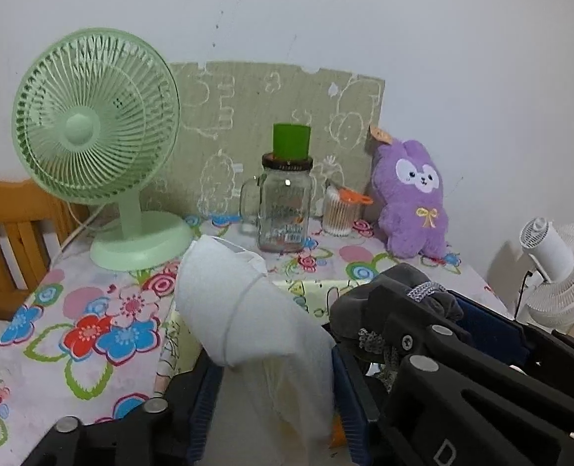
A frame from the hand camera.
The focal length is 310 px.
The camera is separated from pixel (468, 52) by 18.5 inches.
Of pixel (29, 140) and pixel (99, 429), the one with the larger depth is pixel (29, 140).
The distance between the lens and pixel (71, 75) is 9.0 inches.
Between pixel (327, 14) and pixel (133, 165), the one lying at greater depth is pixel (327, 14).
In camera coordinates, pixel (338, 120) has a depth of 20.5 inches.
